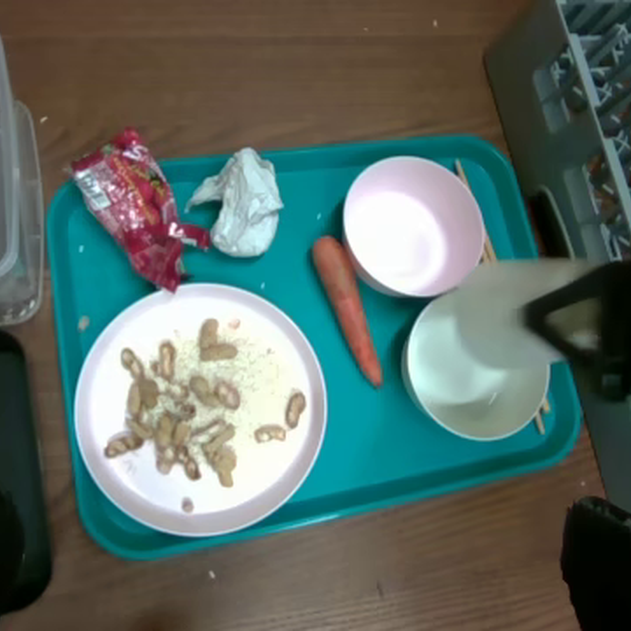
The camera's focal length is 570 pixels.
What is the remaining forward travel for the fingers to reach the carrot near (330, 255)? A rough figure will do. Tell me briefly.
0.36 meters.
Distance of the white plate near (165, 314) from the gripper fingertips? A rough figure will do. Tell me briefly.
0.37 meters in a straight line.
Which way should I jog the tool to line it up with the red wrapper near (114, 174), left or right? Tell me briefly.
Going by the photo, left.
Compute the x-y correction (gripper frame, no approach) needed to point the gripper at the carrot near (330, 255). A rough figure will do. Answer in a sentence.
In the gripper frame, pointing the fingers straight at the carrot near (330, 255) calls for a shift of 0.03 meters to the right and 0.09 meters down.
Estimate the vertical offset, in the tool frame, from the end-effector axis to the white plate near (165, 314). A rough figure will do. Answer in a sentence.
The gripper should go 0.12 meters down.
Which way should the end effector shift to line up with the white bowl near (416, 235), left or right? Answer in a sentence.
The answer is right.
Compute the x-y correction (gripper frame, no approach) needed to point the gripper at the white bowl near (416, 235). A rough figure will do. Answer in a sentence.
You'd move 0.10 meters to the right and 0.08 meters down.
